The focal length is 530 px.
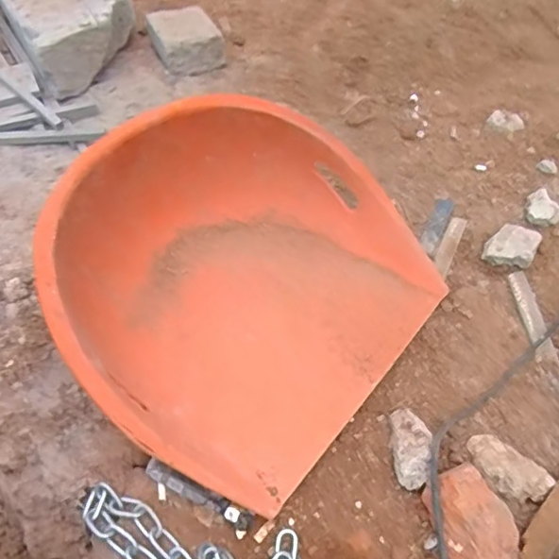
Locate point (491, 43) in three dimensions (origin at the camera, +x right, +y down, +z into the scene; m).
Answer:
(0.406, -0.451, 1.021)

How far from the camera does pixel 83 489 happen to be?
571 millimetres

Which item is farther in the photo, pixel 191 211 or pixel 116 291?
pixel 191 211

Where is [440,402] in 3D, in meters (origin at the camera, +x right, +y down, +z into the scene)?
(0.194, 0.149, 0.644)

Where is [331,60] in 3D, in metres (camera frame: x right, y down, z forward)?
(0.096, -0.399, 0.975)

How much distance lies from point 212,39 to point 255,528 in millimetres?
772

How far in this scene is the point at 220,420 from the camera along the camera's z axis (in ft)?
1.988

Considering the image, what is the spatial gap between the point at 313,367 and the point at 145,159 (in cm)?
33.3

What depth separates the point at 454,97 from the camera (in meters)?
0.984

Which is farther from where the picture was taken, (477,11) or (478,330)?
(477,11)

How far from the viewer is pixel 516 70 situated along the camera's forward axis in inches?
39.44

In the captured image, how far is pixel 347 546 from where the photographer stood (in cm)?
54.9

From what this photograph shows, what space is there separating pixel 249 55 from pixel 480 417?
2.396 feet

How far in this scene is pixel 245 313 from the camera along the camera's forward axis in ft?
2.324

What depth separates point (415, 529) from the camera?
1.805ft

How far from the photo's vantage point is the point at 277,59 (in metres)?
0.974

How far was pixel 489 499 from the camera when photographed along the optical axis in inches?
20.67

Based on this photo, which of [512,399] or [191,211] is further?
[191,211]

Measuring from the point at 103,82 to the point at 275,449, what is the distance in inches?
28.08

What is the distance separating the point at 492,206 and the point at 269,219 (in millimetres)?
341

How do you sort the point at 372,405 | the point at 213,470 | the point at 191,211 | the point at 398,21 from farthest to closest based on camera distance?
1. the point at 398,21
2. the point at 191,211
3. the point at 372,405
4. the point at 213,470

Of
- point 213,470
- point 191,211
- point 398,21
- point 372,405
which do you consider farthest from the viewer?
point 398,21

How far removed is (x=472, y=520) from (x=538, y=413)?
19.3cm
